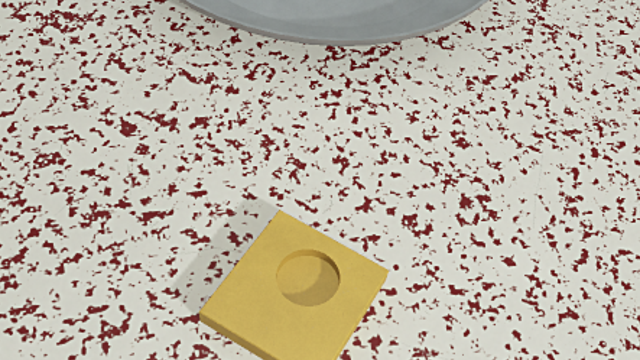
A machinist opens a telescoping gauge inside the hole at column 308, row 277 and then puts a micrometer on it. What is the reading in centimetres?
About 3.0 centimetres.
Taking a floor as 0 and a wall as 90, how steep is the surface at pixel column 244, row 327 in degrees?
About 1 degree.
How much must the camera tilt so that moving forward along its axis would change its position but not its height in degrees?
About 54 degrees.
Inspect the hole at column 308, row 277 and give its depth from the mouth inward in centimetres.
About 0.6 centimetres.
